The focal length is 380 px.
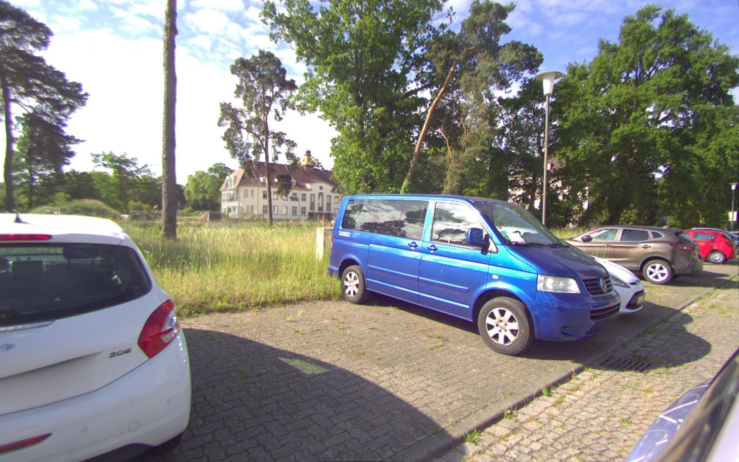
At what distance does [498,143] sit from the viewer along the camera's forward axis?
43.2m

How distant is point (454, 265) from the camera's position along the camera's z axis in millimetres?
5179

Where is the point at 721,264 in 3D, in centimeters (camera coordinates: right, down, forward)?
(1501, 154, 1607)

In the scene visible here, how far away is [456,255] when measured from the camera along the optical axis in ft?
17.1

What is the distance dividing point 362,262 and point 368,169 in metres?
32.5

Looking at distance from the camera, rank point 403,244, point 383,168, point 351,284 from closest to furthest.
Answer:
point 403,244
point 351,284
point 383,168

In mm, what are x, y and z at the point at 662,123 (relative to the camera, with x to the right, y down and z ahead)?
(31149, -10430, 40005)

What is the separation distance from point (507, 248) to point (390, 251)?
2.00 metres

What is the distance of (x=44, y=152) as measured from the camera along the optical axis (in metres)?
36.7

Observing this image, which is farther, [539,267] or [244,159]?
[244,159]

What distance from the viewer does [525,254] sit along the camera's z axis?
454 cm

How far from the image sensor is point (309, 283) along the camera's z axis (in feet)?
24.7

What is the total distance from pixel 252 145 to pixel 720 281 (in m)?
45.9

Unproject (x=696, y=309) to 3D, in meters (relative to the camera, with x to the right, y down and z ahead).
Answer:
(6.51, 1.56, 7.49)

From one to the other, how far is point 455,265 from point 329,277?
3193 millimetres

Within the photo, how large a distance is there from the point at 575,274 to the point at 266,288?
4.81 meters

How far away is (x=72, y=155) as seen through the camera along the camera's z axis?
3606 centimetres

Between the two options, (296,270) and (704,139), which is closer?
(296,270)

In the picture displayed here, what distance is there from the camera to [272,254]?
29.7 ft

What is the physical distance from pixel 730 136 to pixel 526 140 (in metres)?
19.5

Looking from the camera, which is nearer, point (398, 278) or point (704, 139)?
point (398, 278)

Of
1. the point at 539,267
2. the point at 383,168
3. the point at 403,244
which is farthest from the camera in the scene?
the point at 383,168

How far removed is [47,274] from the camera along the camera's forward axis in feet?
6.51
